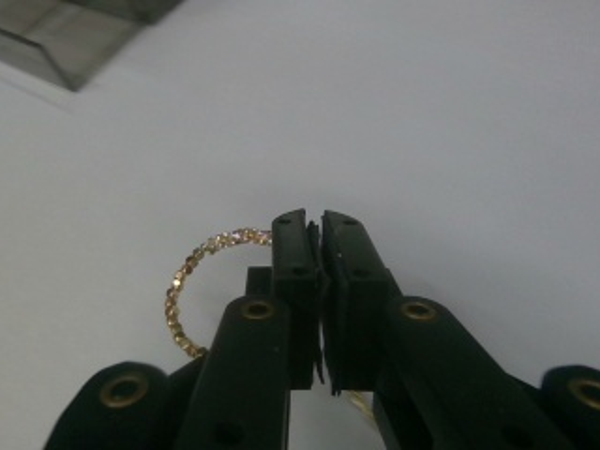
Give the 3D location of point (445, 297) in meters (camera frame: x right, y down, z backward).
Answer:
(0.053, 0.027, -0.154)

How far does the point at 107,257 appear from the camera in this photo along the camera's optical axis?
0.555 feet

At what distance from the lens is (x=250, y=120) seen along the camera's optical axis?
0.677ft

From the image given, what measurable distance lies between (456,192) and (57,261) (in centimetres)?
17.4

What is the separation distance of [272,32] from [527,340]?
20.7 cm

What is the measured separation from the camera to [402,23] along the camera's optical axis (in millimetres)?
240

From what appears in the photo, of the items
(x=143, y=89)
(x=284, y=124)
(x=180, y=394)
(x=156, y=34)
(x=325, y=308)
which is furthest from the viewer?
(x=156, y=34)

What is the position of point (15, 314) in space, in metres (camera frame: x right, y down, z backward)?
(-0.116, 0.036, -0.158)

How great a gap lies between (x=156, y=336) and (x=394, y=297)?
0.348 feet

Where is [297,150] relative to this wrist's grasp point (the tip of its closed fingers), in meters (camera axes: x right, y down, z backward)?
(-0.003, -0.042, -0.082)

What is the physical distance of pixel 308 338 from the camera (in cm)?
8.1

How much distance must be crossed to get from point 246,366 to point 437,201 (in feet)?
0.450

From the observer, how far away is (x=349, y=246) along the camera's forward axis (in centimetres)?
8.8

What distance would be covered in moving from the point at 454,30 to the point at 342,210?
0.449 ft

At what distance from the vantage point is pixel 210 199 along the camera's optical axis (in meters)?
0.182

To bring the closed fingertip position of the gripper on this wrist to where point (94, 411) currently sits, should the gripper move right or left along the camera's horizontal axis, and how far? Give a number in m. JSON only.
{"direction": "left", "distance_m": 0.029}

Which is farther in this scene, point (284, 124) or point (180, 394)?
point (284, 124)

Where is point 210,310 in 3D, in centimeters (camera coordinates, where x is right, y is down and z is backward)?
(-3.4, 3.3, -15.5)

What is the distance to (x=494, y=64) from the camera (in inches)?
8.56

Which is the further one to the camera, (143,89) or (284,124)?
(143,89)

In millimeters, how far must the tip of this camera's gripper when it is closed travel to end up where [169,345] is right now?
72

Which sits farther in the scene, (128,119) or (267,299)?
(128,119)

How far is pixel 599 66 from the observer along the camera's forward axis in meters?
0.212

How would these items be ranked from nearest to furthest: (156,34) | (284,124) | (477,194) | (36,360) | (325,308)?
(325,308), (36,360), (477,194), (284,124), (156,34)

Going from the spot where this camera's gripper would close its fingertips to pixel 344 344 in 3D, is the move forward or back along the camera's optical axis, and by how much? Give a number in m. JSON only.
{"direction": "back", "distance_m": 0.034}

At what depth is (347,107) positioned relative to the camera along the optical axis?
0.679 feet

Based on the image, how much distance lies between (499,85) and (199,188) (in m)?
0.157
